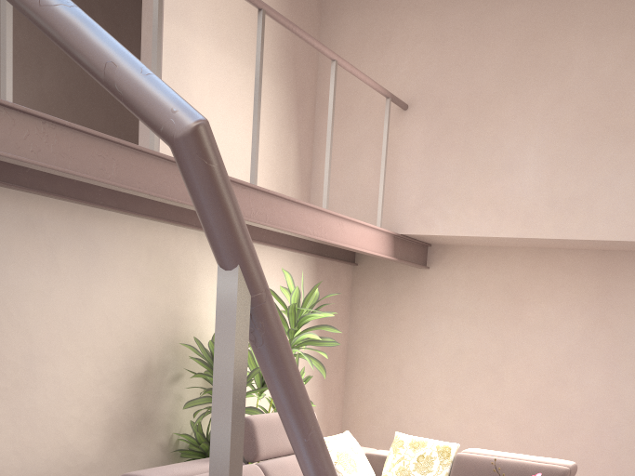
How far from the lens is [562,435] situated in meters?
6.71

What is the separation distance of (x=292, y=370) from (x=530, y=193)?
18.2 feet

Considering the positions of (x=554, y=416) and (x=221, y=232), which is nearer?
(x=221, y=232)

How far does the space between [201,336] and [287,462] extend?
4.24ft

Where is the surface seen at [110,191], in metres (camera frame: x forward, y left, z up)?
(5.07, 1.15, 0.24)

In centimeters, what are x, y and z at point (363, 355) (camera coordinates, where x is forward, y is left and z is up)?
(766, -41, -103)

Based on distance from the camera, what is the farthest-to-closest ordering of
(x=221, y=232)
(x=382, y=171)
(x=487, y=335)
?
(x=487, y=335)
(x=382, y=171)
(x=221, y=232)

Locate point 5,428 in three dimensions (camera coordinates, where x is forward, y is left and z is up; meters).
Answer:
(4.34, 1.60, -0.96)

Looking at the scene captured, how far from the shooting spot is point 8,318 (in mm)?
4410

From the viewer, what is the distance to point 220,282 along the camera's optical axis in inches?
41.6

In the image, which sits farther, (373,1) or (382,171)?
(373,1)

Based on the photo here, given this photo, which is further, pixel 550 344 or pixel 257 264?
pixel 550 344

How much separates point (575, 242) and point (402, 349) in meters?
1.87

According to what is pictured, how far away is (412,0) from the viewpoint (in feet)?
23.2

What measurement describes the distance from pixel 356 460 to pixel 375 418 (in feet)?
6.92

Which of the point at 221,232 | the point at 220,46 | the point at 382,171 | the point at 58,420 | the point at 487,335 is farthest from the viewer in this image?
the point at 487,335

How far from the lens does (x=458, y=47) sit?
6.85 meters

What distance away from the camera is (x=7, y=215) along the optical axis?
445 centimetres

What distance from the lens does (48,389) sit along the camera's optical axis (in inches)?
181

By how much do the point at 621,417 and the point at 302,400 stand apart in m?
6.00

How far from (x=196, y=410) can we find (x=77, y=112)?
2.93 metres

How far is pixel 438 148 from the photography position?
6.83 metres

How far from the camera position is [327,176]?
5.87m
